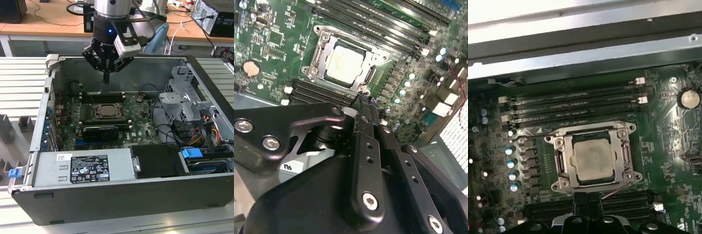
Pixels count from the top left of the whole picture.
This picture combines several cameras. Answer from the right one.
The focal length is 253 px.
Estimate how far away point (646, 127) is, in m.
0.280
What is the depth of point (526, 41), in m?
0.132
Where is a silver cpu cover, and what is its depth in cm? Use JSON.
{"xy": [561, 158], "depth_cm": 27.9}
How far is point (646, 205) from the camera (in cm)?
27.5
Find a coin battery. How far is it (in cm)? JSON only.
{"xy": [688, 99], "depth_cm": 27.2}
